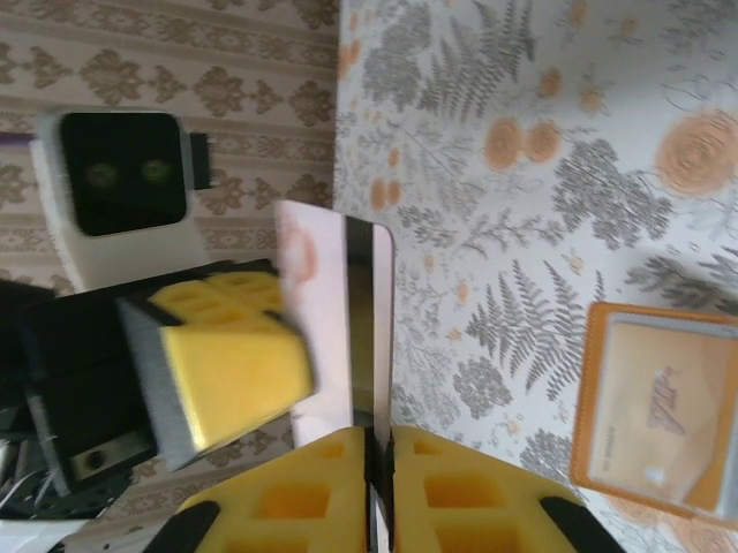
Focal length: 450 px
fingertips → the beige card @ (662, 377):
19.0 centimeters
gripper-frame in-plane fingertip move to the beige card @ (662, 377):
right 14.2 centimeters, then down 6.6 centimeters
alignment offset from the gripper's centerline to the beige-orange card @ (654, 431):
right 14.1 centimeters, then down 9.3 centimeters
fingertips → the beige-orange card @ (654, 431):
19.6 centimeters
